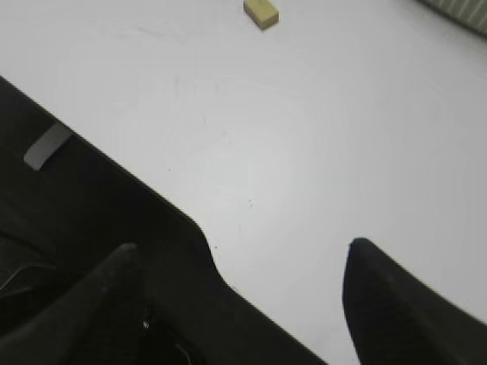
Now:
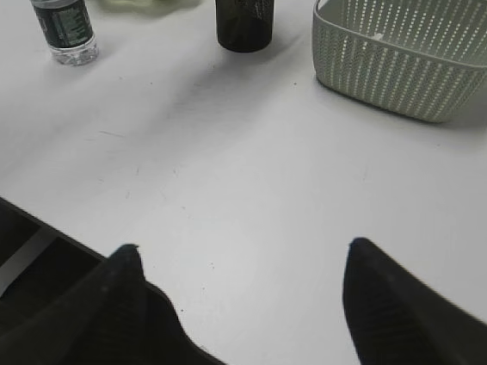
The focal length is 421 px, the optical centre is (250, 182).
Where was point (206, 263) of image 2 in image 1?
[244, 199]
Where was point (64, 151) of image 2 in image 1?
[96, 50]
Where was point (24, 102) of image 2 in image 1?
out of view
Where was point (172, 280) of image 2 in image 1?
[207, 213]
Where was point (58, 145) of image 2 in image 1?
[89, 41]
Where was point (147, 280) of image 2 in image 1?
[182, 211]
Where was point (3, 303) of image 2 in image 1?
[44, 176]
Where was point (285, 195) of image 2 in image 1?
[338, 130]
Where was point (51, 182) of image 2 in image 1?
[82, 87]
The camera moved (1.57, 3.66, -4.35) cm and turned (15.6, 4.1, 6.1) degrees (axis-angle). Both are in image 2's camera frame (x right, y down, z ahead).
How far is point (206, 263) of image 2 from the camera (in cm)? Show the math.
In image 1: (244, 199)
Lens distortion: small
Without the rotation = (244, 199) rotated by (-15.6, -4.1, -6.1) degrees = (221, 320)
Parallax in y = 320 - 263 = 57 px
Pixels from centre = 320 - 182 = 138 px
Depth = (focal length × move down - pixels from centre × move ahead) / parallax = (421 × 3.66 - 138 × (-4.35)) / 57 = (1540.86 - (-600.3)) / 57 = 2141.16 / 57 = 37.6 cm
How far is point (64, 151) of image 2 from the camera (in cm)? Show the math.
In image 1: (96, 50)
Lens distortion: small
Without the rotation = (96, 50) rotated by (-15.6, -4.1, -6.1) degrees = (61, 185)
Parallax in y = 185 - 151 = 34 px
Pixels from centre = 185 - 182 = 3 px
Depth = (focal length × move down - pixels from centre × move ahead) / parallax = (421 × 3.66 - 3 × (-4.35)) / 34 = (1540.86 - (-13.05)) / 34 = 1553.91 / 34 = 45.7 cm
